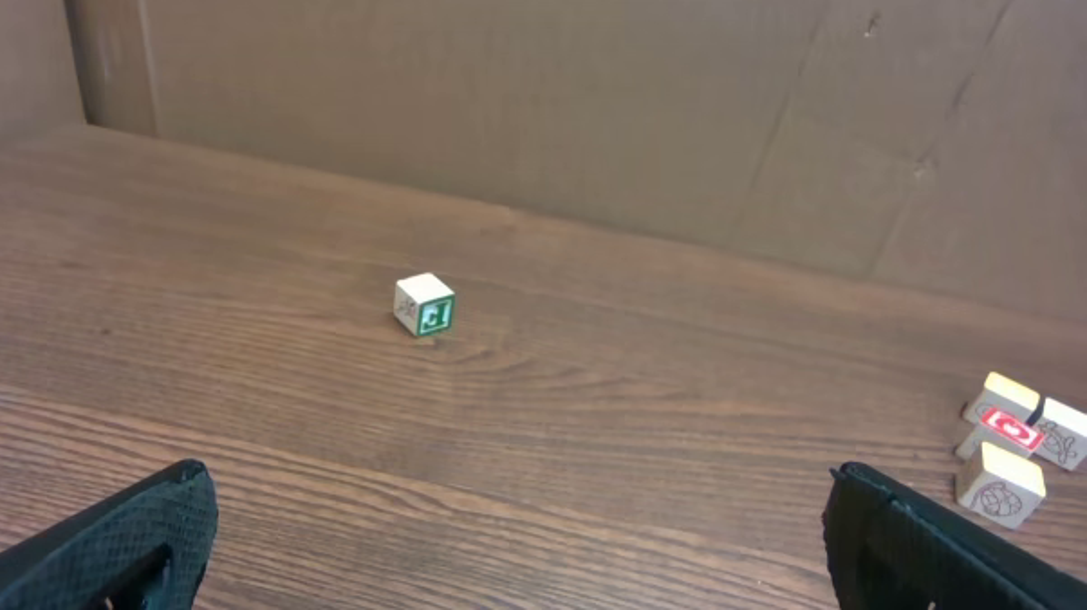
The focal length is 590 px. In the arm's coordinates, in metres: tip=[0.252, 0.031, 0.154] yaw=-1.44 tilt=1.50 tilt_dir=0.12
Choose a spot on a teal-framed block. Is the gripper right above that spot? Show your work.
Teal-framed block: pixel (434, 320)
Spot straight below the gripper: below the picture
Error right in the picture ≈ -0.029 m
Error up in the picture ≈ 0.269 m
Picture right, in the arm's axes = (cos(yaw), sin(yaw)) = (cos(-1.44), sin(-1.44)) = (0.130, -0.991)
Picture up, in the arm's axes = (-sin(yaw), cos(yaw)) = (0.991, 0.130)
Move = error right · picture right + error up · picture up = -0.029 · (0.130, -0.991) + 0.269 · (0.991, 0.130) = (0.263, 0.064) m
New position = tip + move = (0.252, 0.031) + (0.263, 0.064) = (0.515, 0.095) m
Length of the move = √(0.263² + 0.064²) = 0.271 m
Lined up (within 0.02 m)? 0.271 ≥ 0.02, so no
